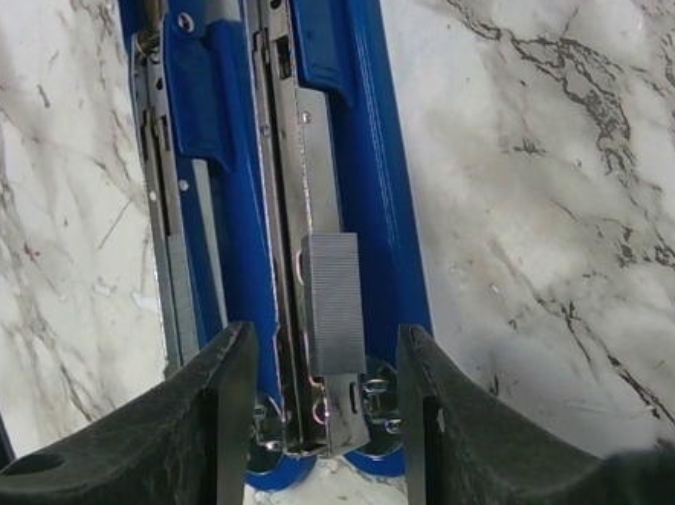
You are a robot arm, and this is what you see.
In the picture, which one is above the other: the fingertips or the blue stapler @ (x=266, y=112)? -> In the picture, the blue stapler @ (x=266, y=112) is above the fingertips.
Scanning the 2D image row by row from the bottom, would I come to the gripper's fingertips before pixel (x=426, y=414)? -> No.
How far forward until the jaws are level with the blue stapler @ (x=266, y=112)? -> Still 6.0 cm.
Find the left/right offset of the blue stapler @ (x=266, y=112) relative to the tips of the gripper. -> About 1.8 cm to the left, I think.
